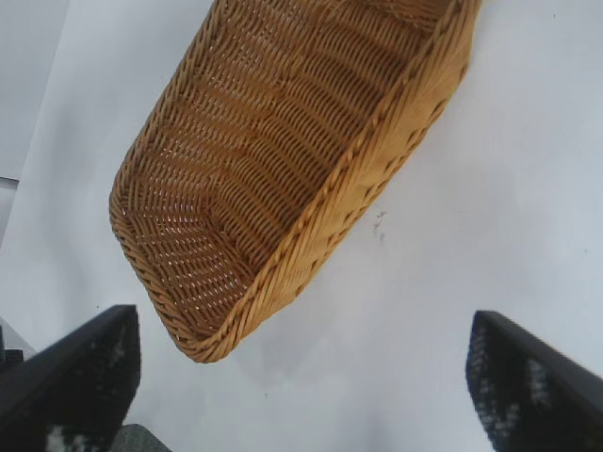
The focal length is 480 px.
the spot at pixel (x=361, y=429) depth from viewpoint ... 30.7 centimetres
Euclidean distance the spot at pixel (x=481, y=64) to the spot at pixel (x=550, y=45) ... 3.9 centimetres
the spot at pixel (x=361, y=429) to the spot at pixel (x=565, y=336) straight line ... 13.4 centimetres
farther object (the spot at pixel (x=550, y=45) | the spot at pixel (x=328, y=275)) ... the spot at pixel (x=328, y=275)
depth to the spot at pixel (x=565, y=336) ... 25.2 centimetres
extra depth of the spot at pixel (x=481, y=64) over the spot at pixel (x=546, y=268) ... 4.4 centimetres
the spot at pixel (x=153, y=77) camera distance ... 51.5 centimetres
